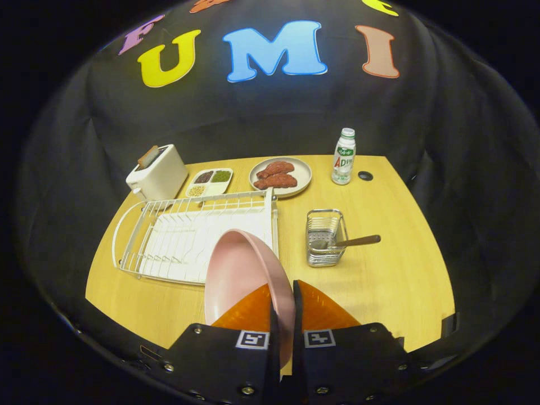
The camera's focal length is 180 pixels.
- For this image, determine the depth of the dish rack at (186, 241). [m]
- 0.431 m
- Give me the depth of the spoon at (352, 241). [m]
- 0.251 m
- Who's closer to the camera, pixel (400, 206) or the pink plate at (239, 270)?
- the pink plate at (239, 270)
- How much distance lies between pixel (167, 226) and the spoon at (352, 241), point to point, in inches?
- 19.0 in
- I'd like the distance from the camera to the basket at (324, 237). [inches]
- 14.8 in
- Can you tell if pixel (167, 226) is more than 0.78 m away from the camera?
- no
